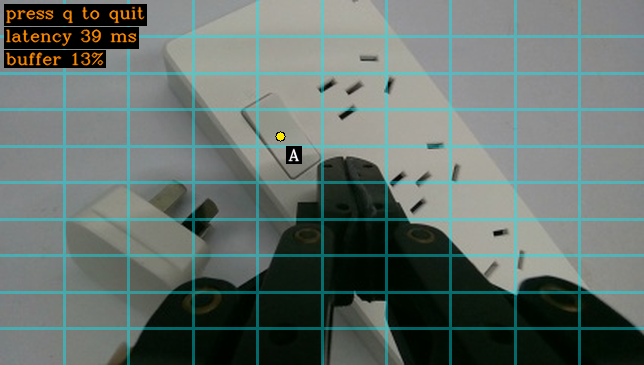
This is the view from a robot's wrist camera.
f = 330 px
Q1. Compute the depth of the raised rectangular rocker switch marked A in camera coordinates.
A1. ~11.3 cm.

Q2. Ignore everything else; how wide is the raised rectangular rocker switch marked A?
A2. ~1.4 cm.

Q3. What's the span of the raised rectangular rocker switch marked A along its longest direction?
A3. ~2.9 cm.

